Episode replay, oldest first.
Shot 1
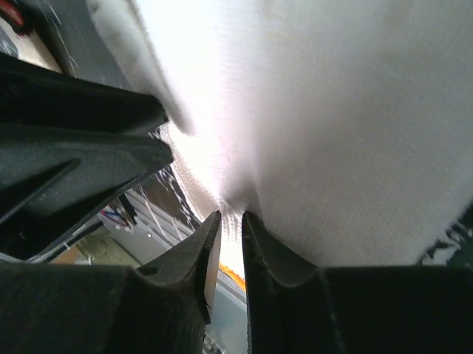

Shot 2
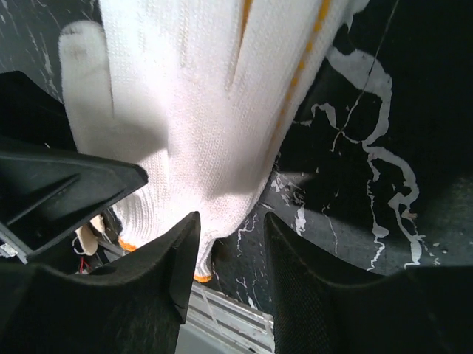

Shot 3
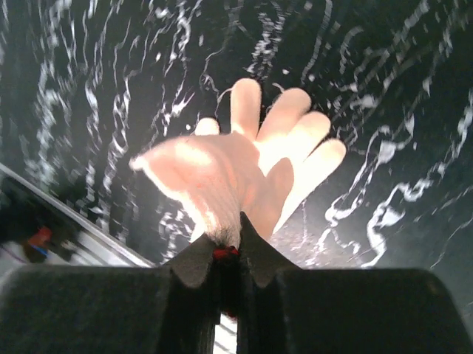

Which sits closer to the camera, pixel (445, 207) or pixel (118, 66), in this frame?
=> pixel (445, 207)
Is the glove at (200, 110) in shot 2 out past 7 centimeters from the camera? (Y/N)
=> Y
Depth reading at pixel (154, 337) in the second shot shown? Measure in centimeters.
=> Estimated at 6.9 centimeters.
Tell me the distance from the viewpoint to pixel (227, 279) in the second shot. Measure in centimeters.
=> Looks like 23.5 centimeters.
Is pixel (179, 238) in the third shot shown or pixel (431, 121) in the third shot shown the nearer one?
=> It's pixel (431, 121) in the third shot shown.
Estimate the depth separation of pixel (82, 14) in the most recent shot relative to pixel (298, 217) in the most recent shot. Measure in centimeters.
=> Pixel (82, 14) in the most recent shot is 7.0 centimeters farther back.
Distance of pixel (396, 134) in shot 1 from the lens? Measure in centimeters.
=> I'd estimate 8.3 centimeters.
